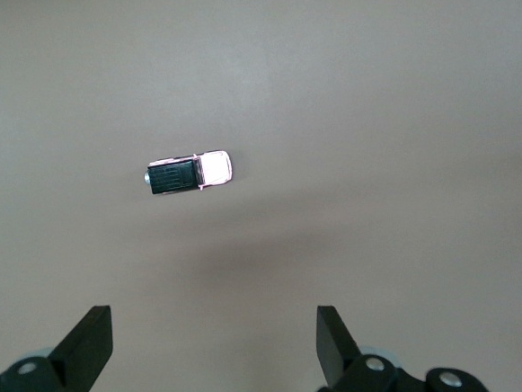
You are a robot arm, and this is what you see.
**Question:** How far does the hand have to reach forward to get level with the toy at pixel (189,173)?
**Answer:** Roughly 372 mm

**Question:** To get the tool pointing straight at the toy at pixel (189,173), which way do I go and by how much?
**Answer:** Left: 64 mm, up: 42 mm

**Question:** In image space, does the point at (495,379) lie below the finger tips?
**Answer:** Yes

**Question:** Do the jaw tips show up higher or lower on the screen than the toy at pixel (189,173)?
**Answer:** Lower

